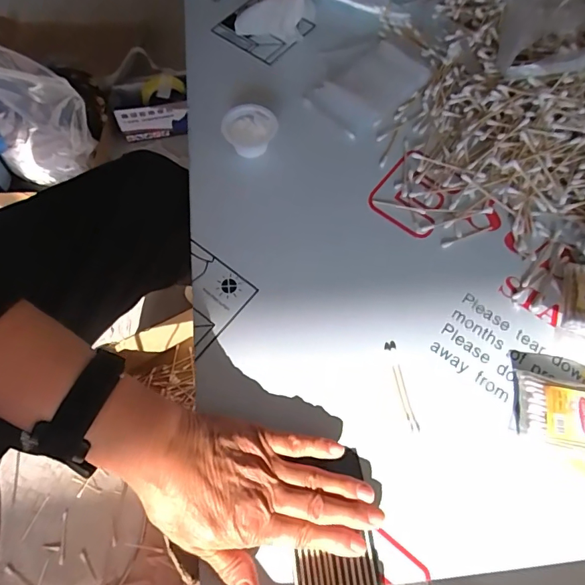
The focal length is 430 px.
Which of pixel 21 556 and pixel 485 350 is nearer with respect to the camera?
pixel 485 350

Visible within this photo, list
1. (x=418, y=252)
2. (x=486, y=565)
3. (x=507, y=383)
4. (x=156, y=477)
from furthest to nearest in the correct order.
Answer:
1. (x=418, y=252)
2. (x=507, y=383)
3. (x=486, y=565)
4. (x=156, y=477)

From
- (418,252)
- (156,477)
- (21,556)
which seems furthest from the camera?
(21,556)

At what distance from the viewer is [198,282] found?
0.394 metres

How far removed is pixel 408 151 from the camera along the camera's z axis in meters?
0.450

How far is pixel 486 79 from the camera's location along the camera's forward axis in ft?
1.485

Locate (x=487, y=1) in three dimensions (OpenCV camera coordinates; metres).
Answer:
(0.219, -0.327, 0.484)

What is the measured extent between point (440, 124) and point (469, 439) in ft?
1.030

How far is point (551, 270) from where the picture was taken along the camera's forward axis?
1.328ft

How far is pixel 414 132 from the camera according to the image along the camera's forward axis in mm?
457

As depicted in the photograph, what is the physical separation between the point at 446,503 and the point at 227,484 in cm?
16.7

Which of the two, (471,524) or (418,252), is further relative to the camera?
(418,252)

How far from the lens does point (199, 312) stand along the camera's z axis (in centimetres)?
38.0

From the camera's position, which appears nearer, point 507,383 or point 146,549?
point 507,383

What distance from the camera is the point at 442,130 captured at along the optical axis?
0.458 meters

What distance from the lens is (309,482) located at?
0.316 meters

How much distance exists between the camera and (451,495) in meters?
0.339

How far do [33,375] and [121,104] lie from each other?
2.776 feet

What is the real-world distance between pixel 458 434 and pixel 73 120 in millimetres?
798

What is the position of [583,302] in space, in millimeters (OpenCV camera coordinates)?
(238, 8, 363)

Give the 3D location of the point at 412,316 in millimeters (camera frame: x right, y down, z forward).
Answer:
(105, 20, 384)

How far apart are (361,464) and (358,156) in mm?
298

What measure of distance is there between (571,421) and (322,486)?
0.645 feet
